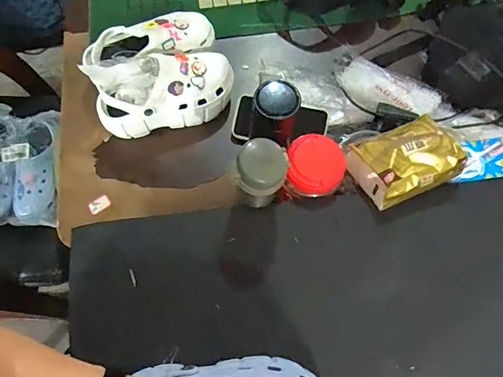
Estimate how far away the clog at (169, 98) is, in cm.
71.7
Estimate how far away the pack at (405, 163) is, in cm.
58.9
